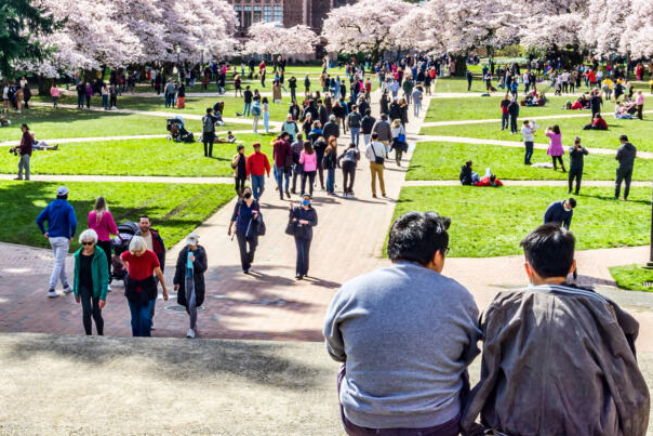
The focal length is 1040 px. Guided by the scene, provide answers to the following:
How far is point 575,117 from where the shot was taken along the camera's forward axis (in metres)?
47.6

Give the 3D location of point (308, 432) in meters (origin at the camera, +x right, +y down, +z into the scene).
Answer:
(-0.10, 1.14, 5.56)

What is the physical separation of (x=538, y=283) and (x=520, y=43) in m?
77.8

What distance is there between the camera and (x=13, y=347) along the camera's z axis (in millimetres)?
7876

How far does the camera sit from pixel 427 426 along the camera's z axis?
5.08 metres

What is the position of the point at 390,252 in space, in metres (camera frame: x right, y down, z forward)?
(0.30, 0.16, 4.98)

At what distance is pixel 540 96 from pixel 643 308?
4065 centimetres

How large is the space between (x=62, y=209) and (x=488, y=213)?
11.1m

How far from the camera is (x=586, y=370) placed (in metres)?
4.83

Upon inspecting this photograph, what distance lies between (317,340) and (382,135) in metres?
17.2

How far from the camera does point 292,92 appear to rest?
181 ft

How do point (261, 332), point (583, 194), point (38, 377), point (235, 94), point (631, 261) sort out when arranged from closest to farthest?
point (38, 377), point (261, 332), point (631, 261), point (583, 194), point (235, 94)

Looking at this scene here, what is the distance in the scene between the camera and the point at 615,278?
55.7 ft

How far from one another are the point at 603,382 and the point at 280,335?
8.57 metres

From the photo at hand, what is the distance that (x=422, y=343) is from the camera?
193 inches

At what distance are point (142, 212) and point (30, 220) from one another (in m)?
2.48

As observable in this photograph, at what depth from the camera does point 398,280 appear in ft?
16.1

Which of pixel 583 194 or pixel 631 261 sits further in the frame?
pixel 583 194

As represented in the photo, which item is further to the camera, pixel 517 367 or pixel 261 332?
pixel 261 332

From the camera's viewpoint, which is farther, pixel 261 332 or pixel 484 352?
pixel 261 332

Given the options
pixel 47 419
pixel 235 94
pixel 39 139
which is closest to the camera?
pixel 47 419

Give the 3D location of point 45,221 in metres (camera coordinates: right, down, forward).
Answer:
(-4.11, 0.05, 14.96)

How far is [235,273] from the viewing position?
57.1 feet
